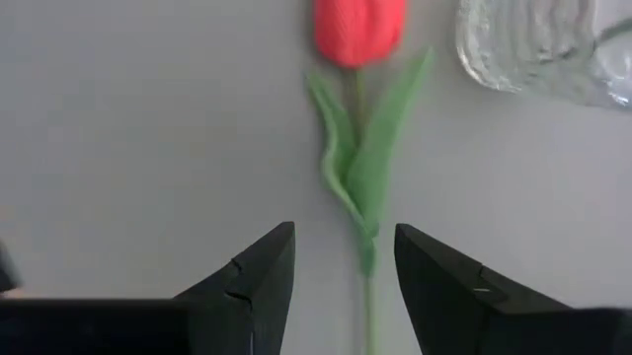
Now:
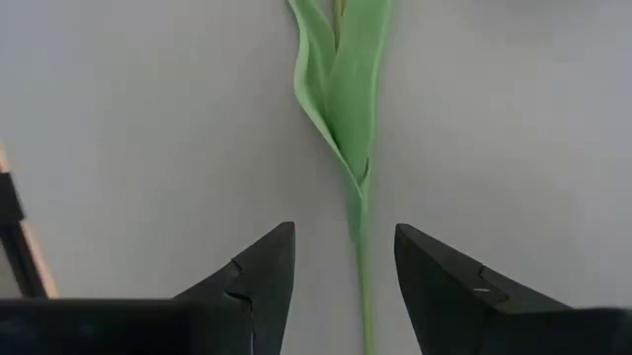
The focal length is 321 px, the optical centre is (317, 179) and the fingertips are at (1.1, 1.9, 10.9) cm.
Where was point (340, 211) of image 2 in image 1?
[350, 252]
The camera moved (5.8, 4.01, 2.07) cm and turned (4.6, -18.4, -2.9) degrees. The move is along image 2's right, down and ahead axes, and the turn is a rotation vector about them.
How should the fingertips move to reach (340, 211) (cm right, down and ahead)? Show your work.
Match in image 1: (350, 252)
Lens distortion: small
Without the rotation = (350, 252) rotated by (-4.6, 18.4, 2.9) degrees = (459, 292)
Disparity in x = 459 − 340 = 119 px
Pixels from centre = 459 − 317 = 142 px
Depth = (focal length × move right − pixels from centre × move ahead) ÷ disparity = (321 × 5.8 − 142 × 2.07) ÷ 119 = (1861.8 − 293.94) ÷ 119 = 1567.86 ÷ 119 = 13.2 cm
Right of the camera = (x − centre x) × depth ÷ focal length = (340 − 317) × 13.2 ÷ 321 = 0.9 cm
Down from the camera = (y − centre y) × depth ÷ focal length = (211 − 179) × 13.2 ÷ 321 = 1.3 cm
Offset = (right, down, depth) − fingertips = (0.9, 1.3, 13.2) − (1.1, 1.9, 10.9) = (-0.2, -0.6, 2.3) cm
If I closed now, would that point be between the fingertips? no
